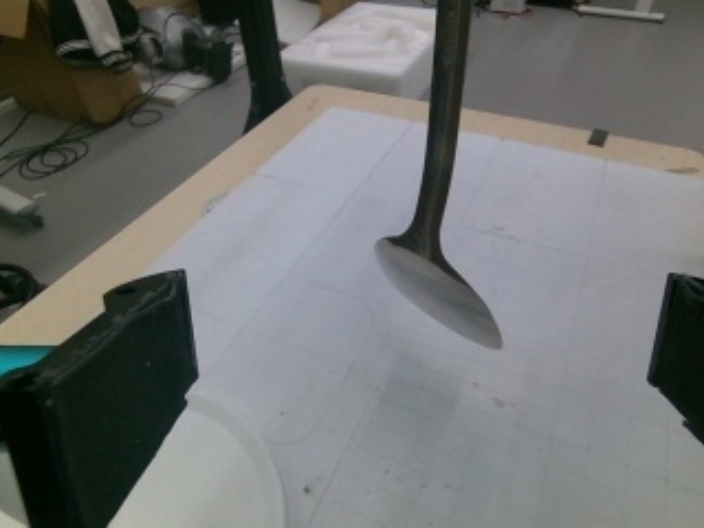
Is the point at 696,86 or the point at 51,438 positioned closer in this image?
the point at 51,438

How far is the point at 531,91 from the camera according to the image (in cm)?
215.8

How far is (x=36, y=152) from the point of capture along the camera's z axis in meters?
1.930

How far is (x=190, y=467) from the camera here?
12.09 inches

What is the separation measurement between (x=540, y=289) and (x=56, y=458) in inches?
16.27

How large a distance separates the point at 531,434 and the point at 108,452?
312mm

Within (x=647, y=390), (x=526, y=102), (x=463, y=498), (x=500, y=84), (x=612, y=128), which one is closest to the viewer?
(x=463, y=498)

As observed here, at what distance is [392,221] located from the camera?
0.498m

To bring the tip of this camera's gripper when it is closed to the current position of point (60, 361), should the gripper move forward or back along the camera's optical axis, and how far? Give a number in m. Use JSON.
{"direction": "back", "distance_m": 0.052}

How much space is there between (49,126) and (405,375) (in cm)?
230.1

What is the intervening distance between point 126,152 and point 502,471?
6.442 feet

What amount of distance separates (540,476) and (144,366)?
297mm

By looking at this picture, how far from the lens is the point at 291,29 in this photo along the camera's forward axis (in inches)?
93.54

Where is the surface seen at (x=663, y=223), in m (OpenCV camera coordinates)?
(0.323, -0.042, 0.477)

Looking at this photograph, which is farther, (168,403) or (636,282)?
(636,282)

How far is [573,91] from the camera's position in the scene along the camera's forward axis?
2155 mm

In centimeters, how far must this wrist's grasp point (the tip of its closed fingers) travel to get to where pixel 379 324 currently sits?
28.9

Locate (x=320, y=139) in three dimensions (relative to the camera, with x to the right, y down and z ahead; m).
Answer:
(-0.041, -0.164, 0.630)

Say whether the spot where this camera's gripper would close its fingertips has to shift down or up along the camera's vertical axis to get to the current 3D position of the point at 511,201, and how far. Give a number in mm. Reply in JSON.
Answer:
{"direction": "up", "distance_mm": 75}

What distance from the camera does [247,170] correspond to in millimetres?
615

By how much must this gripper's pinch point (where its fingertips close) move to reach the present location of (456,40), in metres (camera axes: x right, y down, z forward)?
(0.027, -0.097, 0.079)

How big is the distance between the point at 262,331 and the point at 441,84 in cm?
26.1

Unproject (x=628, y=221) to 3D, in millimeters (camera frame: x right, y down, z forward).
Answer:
(288, -45, 481)

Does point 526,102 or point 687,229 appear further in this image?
point 526,102

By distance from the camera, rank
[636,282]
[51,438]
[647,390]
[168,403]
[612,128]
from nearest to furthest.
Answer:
[51,438] → [168,403] → [647,390] → [636,282] → [612,128]

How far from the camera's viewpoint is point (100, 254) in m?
0.508

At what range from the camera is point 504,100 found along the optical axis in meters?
2.105
